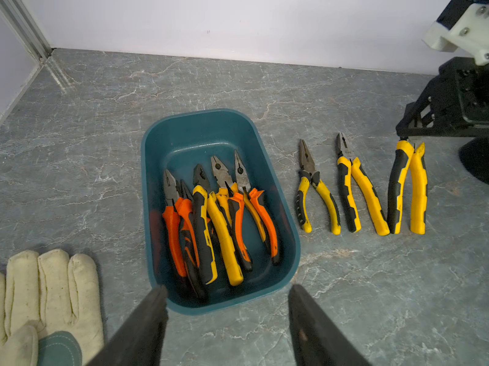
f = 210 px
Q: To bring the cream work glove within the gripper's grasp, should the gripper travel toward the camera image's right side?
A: No
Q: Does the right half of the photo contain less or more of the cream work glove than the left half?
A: Less
